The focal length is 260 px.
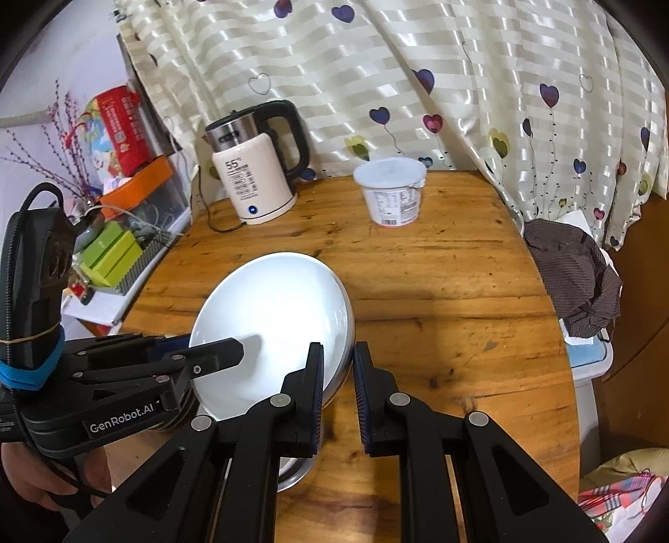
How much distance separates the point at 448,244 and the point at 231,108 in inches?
22.08

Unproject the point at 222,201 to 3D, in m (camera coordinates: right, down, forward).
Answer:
(-0.340, -0.251, 0.700)

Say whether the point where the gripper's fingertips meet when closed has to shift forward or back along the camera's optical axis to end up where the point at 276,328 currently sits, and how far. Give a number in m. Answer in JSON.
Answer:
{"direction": "forward", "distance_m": 0.048}

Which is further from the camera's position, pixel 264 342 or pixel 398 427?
pixel 264 342

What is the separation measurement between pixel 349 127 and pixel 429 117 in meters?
0.191

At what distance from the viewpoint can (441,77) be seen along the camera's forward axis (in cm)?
33.5

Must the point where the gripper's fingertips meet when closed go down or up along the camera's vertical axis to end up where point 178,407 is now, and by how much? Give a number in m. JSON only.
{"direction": "down", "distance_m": 0.019}

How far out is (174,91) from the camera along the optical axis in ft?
1.363

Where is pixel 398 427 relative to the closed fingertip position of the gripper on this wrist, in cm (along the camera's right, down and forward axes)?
(1.9, 0.9, -5.9)

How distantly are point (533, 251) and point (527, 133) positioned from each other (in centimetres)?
29.8

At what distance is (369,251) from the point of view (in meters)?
0.387

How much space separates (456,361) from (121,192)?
2.791ft

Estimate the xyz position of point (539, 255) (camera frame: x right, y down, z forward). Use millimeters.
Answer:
(526, -73, 501)

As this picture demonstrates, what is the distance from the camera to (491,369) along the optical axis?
0.222 meters

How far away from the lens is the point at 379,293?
32.9 centimetres

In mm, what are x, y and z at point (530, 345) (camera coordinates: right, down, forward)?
(223, 70, 222)

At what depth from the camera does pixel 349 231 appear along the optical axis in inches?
17.10

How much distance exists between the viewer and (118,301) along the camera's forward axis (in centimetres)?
49.3

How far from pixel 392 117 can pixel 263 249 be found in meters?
0.417

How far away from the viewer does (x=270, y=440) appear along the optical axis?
6.1cm

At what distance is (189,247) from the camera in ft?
1.804

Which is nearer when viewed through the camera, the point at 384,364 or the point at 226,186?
the point at 384,364

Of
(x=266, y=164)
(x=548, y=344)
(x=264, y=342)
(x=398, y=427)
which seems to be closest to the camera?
(x=398, y=427)

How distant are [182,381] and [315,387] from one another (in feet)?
0.241

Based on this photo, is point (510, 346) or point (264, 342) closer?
point (264, 342)

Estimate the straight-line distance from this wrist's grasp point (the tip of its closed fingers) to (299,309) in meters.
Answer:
0.052

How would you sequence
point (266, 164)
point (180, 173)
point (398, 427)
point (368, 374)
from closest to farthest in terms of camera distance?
point (398, 427)
point (368, 374)
point (266, 164)
point (180, 173)
